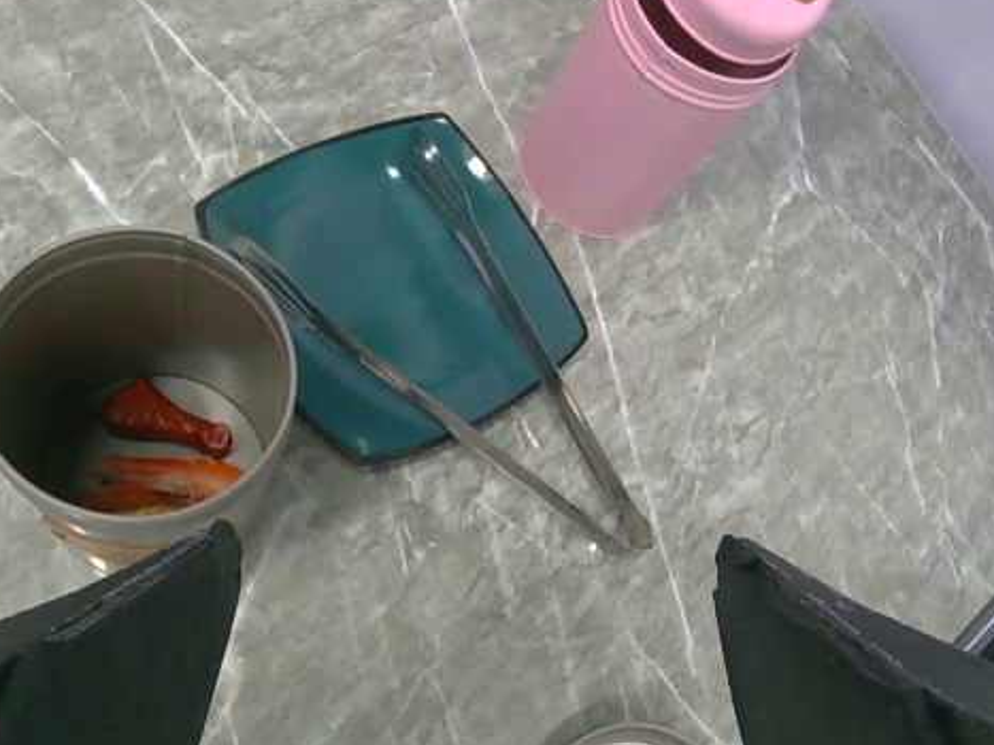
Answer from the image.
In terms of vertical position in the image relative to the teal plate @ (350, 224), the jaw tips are further down.
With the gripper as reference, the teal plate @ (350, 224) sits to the left.
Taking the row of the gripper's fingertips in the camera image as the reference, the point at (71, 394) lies above it.
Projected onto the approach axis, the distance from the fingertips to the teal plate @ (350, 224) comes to 32cm.
